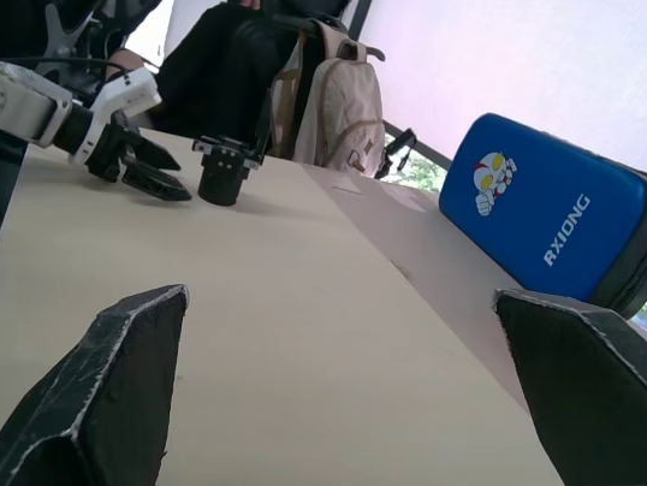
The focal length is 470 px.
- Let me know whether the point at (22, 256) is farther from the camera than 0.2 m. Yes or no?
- yes
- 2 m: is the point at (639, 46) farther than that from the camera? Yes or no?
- no
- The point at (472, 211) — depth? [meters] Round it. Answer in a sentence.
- The image puts the point at (472, 211) at a depth of 0.75 m.
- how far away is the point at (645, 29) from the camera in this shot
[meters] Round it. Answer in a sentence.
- Seen from the camera, the point at (645, 29) lies at a depth of 0.87 m.
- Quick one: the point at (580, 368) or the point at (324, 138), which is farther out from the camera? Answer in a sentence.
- Comparing the point at (324, 138) with the point at (580, 368), the object at greater depth is the point at (324, 138).
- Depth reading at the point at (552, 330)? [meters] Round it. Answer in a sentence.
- The point at (552, 330) is at a depth of 0.08 m.
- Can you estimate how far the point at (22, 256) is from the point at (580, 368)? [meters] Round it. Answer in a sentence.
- The distance of the point at (580, 368) from the point at (22, 256) is about 0.36 m.
